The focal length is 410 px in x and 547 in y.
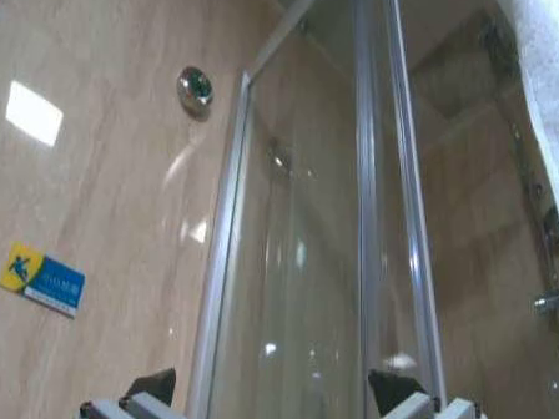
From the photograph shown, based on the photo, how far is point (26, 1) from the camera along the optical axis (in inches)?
30.53

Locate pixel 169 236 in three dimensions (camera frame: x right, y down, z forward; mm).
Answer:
(-223, 41, 803)

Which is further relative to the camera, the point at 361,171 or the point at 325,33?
the point at 325,33

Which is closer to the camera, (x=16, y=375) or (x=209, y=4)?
(x=16, y=375)

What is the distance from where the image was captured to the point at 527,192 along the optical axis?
1.253 metres

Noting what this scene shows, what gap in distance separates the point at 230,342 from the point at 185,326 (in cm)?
9.3

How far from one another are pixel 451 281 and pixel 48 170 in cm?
118.4

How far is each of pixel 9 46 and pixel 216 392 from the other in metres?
0.602

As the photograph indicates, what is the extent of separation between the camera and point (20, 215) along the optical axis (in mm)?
635

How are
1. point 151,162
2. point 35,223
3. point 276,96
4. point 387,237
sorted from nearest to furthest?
point 387,237 → point 35,223 → point 151,162 → point 276,96

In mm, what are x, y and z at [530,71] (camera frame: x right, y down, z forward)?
(277, -113, 477)

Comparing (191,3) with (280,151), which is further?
(191,3)

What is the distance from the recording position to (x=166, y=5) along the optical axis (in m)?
1.031

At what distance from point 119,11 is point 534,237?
3.884 ft

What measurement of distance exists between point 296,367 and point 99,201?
16.69 inches

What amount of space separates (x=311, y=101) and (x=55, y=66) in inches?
20.02

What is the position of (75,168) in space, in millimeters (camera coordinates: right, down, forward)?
(-374, -56, 724)

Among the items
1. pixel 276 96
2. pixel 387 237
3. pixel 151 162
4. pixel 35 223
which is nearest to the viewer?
pixel 387 237

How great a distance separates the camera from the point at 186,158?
902mm

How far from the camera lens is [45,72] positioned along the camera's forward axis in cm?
75.1

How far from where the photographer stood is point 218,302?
789 millimetres

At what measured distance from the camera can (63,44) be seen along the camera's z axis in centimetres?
79.7

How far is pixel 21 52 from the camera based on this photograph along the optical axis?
733mm
